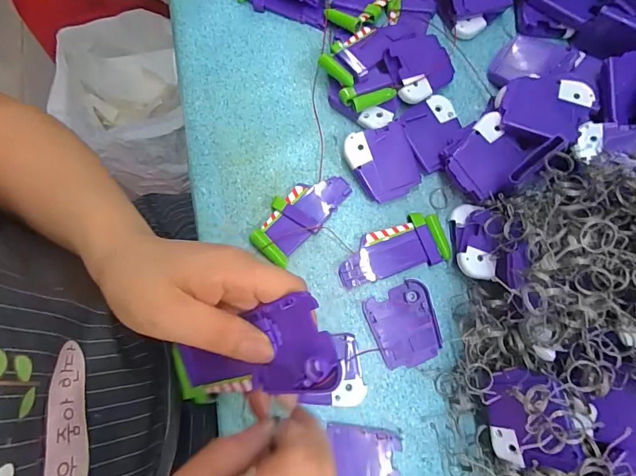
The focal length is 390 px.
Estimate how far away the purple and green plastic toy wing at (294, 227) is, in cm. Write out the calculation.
Edges: (339, 176), (268, 259)
True size ≈ 9.0 cm
Apparent size = √((339 − 268)² + (259 − 176)²) = 109 px
Distance from the camera = focal length × true size ÷ apparent size = 390 × 9.0 ÷ 109 = 32.2 cm
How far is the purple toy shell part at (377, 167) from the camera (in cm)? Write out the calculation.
Edges: (366, 129), (399, 198)
True size ≈ 6.3 cm
Apparent size = √((399 − 366)² + (198 − 129)²) = 76 px
Distance from the camera = focal length × true size ÷ apparent size = 390 × 6.3 ÷ 76 = 32.3 cm
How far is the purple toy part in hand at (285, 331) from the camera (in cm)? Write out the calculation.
Edges: (178, 373), (332, 339)
True size ≈ 9.2 cm
Apparent size = √((332 − 178)² + (373 − 339)²) = 158 px
Distance from the camera = focal length × true size ÷ apparent size = 390 × 9.2 ÷ 158 = 22.7 cm
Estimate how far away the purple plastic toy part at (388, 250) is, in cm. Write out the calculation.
Edges: (338, 270), (447, 239)
True size ≈ 9.2 cm
Apparent size = √((447 − 338)² + (270 − 239)²) = 113 px
Distance from the camera = focal length × true size ÷ apparent size = 390 × 9.2 ÷ 113 = 31.8 cm
